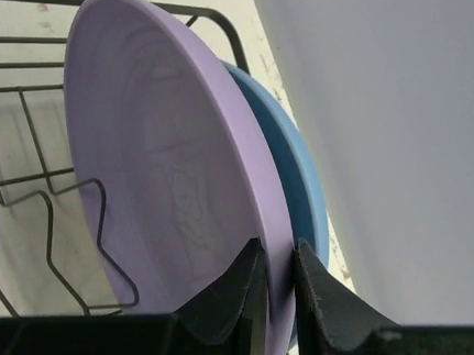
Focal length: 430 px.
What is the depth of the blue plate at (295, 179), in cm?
22.4
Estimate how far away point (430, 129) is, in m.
0.459
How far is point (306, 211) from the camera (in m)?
0.207
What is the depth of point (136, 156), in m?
0.234
